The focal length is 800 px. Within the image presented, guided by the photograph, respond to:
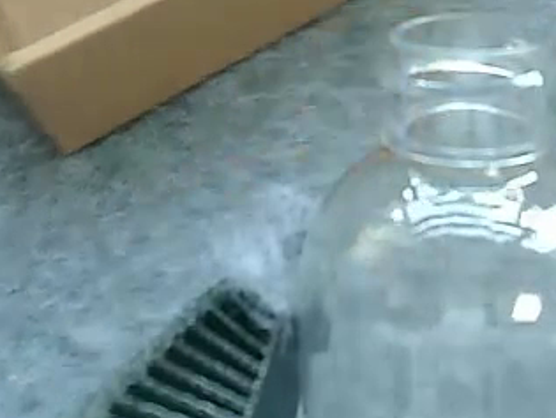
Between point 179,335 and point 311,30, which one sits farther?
point 311,30

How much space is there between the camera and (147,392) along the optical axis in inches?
3.96

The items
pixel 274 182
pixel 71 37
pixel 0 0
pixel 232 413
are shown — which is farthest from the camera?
pixel 0 0

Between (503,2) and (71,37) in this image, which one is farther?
(503,2)

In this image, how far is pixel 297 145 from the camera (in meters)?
0.212

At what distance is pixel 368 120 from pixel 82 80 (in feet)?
0.240

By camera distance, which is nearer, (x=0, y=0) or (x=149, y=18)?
(x=149, y=18)

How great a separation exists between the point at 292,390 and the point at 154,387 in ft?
0.077

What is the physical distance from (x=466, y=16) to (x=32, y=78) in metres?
0.118

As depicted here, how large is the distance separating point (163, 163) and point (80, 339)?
1.92 inches

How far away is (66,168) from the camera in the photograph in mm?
219

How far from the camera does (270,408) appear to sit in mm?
107

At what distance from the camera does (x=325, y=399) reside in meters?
0.112

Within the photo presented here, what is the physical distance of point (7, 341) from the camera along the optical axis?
200 mm

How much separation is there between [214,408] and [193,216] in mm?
110

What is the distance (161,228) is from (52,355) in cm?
3.8

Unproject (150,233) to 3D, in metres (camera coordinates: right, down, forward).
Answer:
(-0.032, 0.006, 0.207)

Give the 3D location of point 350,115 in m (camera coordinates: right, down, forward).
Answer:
(0.019, -0.025, 0.214)

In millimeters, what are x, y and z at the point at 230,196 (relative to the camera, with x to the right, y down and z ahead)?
(-12, -3, 209)

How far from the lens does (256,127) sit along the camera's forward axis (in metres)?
0.216

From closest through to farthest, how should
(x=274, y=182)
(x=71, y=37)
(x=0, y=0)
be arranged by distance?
1. (x=71, y=37)
2. (x=274, y=182)
3. (x=0, y=0)

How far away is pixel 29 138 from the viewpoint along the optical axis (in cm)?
22.5

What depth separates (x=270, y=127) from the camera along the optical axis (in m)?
0.216
